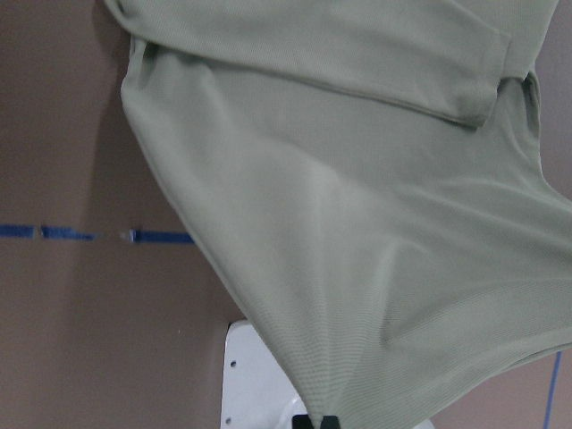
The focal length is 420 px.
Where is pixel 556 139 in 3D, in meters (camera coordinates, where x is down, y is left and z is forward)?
(-0.105, -0.367, 0.563)

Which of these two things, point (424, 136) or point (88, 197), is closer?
point (88, 197)

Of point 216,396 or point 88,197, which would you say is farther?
point 216,396

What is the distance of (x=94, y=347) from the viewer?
0.378 metres

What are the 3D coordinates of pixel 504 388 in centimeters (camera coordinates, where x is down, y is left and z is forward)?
(24.4, -31.0, 58.9)

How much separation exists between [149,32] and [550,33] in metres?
0.497

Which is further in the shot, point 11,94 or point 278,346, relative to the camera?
point 11,94

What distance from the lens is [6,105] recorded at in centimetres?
32.8

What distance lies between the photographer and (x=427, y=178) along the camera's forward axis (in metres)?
0.479

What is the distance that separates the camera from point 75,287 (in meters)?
0.365

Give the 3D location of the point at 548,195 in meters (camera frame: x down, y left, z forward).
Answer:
(-0.028, -0.337, 0.533)

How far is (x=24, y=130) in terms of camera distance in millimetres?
335

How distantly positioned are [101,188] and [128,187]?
2.2cm

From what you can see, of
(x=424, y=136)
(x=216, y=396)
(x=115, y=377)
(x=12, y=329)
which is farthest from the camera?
(x=424, y=136)

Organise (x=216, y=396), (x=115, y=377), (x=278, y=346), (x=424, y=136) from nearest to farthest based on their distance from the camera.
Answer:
(x=278, y=346)
(x=115, y=377)
(x=216, y=396)
(x=424, y=136)

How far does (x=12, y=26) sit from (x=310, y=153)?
0.881 feet

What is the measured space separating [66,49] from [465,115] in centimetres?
42.4

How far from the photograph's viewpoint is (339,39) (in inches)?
16.51

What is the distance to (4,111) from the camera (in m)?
0.328

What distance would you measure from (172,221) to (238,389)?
7.47 inches

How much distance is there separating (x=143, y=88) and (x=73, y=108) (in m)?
0.059

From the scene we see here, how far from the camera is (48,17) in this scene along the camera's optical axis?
0.330 meters

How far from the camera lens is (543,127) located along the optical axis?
551 mm
